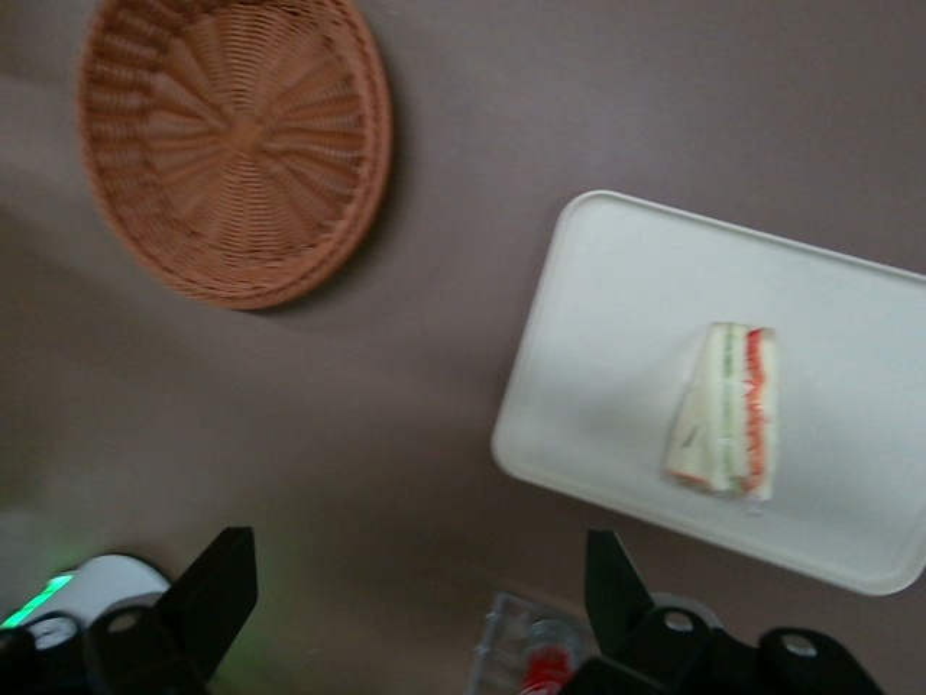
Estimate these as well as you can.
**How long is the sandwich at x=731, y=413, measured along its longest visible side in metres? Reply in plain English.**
Probably 0.143 m.

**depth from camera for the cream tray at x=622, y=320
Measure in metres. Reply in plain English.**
It's roughly 0.481 m from the lens.

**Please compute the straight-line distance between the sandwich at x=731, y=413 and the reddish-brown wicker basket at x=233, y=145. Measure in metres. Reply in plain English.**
About 0.496 m apart.

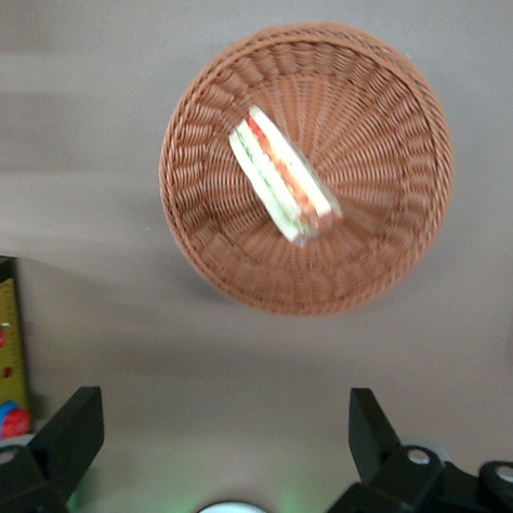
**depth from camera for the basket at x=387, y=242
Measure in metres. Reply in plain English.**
It's roughly 0.464 m from the lens.

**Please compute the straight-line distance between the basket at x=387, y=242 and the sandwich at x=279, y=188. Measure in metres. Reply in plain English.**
About 0.156 m apart.

